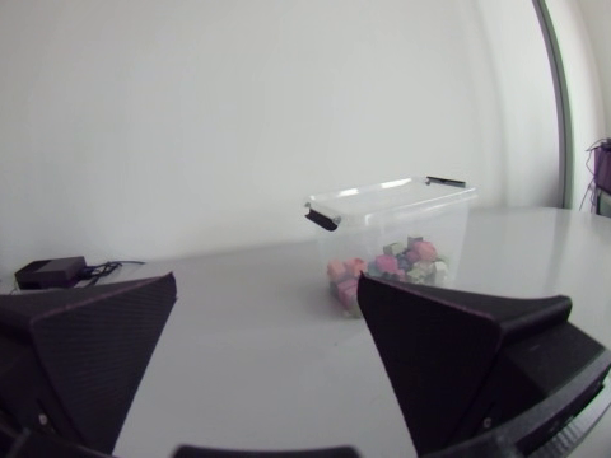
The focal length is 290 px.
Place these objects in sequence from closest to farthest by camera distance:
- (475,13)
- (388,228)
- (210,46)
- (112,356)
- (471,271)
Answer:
(112,356), (388,228), (471,271), (210,46), (475,13)

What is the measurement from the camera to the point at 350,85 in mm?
734

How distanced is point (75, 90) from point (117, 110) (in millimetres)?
174

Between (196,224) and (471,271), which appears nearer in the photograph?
(471,271)

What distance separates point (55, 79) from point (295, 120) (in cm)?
76.9

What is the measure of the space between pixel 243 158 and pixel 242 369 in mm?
544

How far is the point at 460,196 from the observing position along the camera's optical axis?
422mm

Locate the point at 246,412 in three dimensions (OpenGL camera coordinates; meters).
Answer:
(-0.060, -0.214, -0.280)

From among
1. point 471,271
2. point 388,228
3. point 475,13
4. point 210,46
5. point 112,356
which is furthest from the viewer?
point 475,13

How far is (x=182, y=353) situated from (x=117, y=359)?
38.4 cm

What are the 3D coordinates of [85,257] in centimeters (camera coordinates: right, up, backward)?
(-68.2, -10.5, -71.4)

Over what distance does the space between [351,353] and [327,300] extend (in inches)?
5.74

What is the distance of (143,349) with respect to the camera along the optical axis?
72mm

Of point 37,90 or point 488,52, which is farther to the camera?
point 488,52

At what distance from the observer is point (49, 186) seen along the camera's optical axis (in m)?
0.63

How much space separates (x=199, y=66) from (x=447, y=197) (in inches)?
26.29

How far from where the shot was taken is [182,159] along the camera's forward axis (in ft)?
2.30

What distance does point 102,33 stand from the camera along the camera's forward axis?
536 millimetres

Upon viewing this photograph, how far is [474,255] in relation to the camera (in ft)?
1.93

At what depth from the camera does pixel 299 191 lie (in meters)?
0.79

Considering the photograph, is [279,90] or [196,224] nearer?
[279,90]

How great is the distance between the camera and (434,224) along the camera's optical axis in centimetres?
42.8

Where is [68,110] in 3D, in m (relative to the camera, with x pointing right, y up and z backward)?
(-0.689, 0.344, -0.580)
